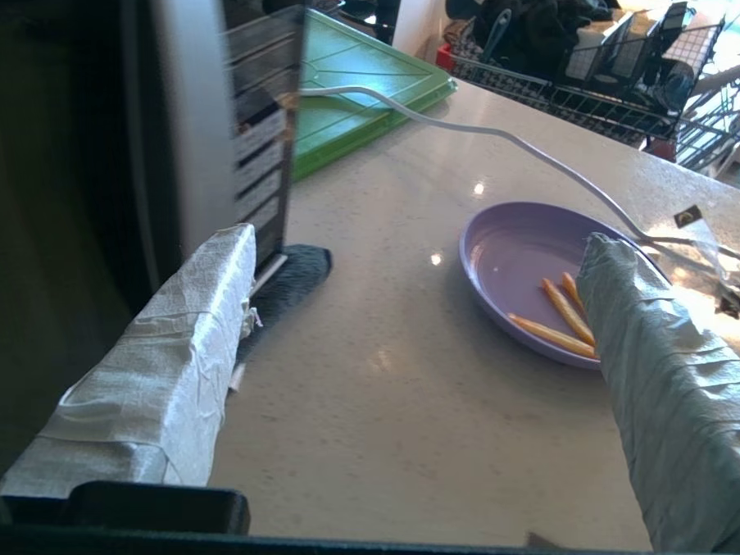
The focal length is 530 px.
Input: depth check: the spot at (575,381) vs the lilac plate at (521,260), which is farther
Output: That's the lilac plate at (521,260).
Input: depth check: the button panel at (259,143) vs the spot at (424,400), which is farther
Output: That's the spot at (424,400).
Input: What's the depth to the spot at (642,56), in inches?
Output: It's about 42.1 in away.
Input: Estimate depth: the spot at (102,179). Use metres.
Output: Depth: 0.197 m.
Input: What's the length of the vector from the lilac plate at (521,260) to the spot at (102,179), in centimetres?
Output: Best guess: 37.7 cm.
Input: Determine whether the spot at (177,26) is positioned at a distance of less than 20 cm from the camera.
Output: Yep
